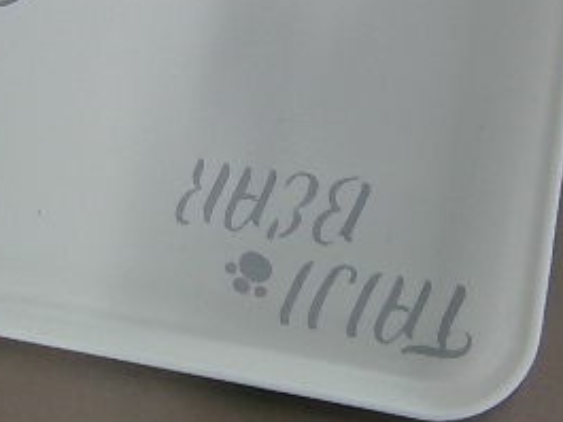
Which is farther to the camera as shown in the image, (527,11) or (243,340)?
(243,340)

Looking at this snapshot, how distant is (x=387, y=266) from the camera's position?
1.097 feet

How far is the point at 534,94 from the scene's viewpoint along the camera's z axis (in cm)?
32.1

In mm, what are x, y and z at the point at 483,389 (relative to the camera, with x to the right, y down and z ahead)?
(64, 57, 328)

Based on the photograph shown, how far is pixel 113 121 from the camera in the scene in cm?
34.5

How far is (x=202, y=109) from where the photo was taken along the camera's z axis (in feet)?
1.116

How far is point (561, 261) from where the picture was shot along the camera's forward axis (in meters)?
0.326

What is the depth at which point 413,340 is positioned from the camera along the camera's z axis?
1.099ft

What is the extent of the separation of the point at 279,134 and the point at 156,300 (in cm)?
7.3

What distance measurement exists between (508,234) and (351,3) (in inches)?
3.62

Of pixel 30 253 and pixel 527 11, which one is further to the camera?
pixel 30 253

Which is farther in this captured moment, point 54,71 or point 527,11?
point 54,71

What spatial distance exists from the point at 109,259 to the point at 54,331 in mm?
32

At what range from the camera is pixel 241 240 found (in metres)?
0.342

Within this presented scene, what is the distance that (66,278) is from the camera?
1.158 ft

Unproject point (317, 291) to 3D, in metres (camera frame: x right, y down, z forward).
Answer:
(0.012, 0.027, 0.339)

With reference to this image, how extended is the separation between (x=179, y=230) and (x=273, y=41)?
0.074m

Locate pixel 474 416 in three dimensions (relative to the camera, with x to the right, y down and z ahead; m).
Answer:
(0.063, 0.067, 0.335)

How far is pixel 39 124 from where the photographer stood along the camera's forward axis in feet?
1.148

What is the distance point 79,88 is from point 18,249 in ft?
0.208

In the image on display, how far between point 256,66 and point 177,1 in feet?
0.120
